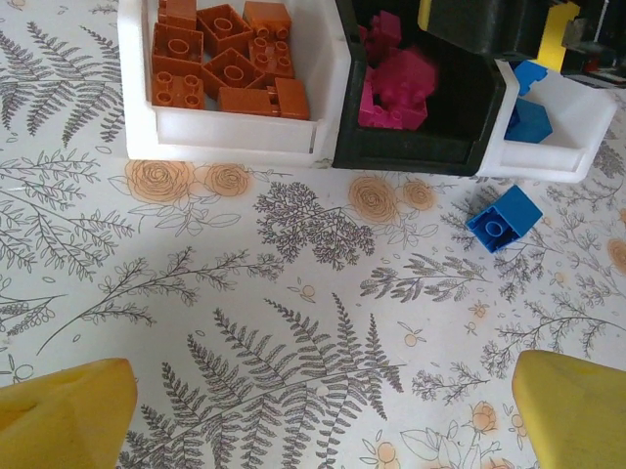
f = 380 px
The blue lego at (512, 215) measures 3 centimetres across.
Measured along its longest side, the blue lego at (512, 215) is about 5 centimetres.
